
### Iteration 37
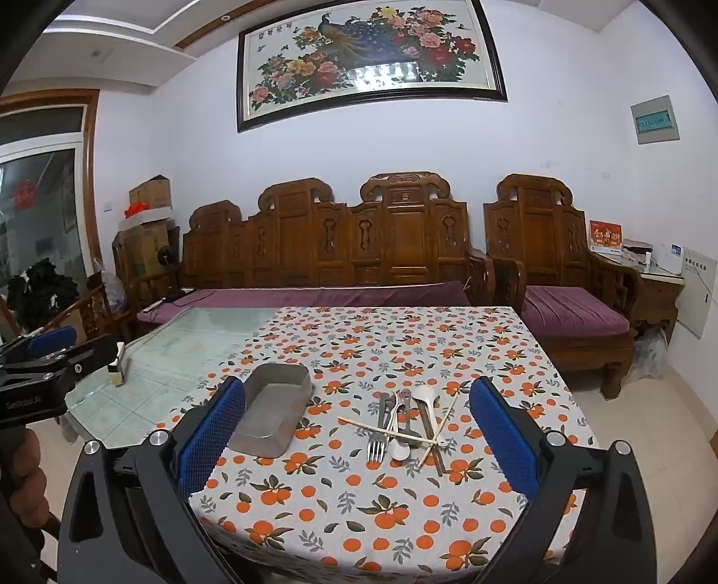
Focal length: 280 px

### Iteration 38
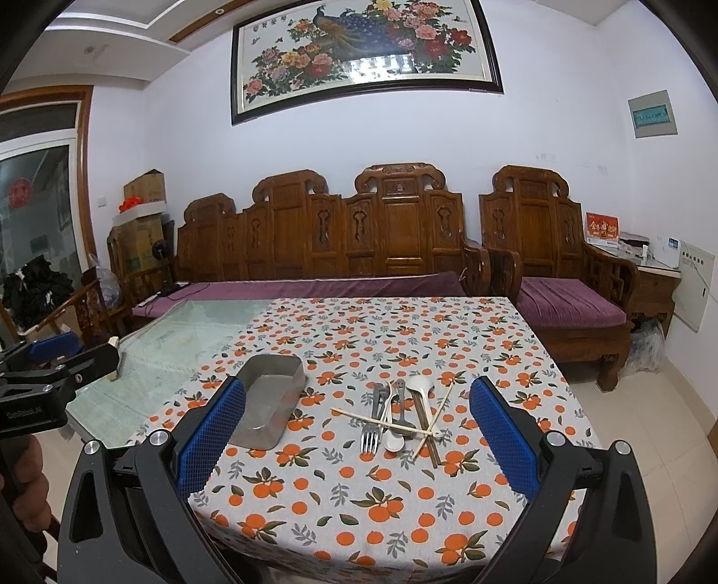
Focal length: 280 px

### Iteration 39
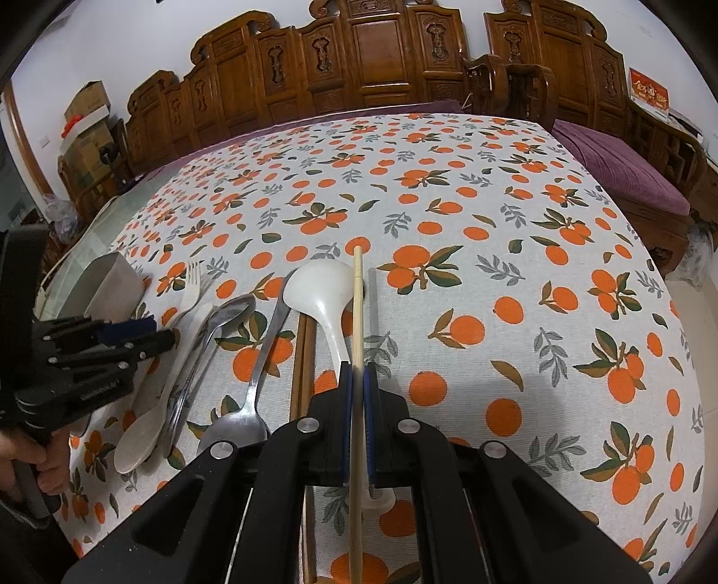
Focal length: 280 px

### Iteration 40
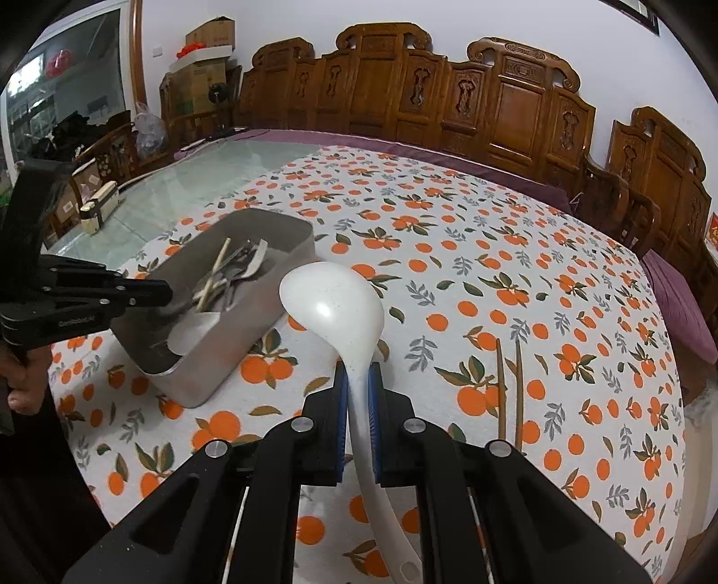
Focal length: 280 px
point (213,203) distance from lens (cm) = 43.1
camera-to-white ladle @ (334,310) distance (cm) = 13.9
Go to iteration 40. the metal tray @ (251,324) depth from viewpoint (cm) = 21.7
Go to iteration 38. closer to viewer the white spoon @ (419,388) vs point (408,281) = white spoon @ (419,388)
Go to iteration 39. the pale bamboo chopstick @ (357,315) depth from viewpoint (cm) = 14.6
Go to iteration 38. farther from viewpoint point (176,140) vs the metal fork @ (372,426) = point (176,140)
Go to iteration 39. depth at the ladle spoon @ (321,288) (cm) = 17.7
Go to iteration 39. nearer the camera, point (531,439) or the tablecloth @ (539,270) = point (531,439)
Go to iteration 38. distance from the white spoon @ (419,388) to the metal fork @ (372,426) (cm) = 11.7
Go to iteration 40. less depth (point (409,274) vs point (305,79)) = point (409,274)
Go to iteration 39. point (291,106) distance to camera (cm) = 98.8
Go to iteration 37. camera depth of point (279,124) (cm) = 153.2
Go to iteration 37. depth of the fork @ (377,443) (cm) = 40.8
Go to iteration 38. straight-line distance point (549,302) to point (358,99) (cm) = 152.2
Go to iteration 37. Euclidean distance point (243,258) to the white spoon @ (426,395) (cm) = 167.0
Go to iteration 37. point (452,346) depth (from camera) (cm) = 67.3
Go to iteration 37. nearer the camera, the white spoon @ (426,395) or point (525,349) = white spoon @ (426,395)
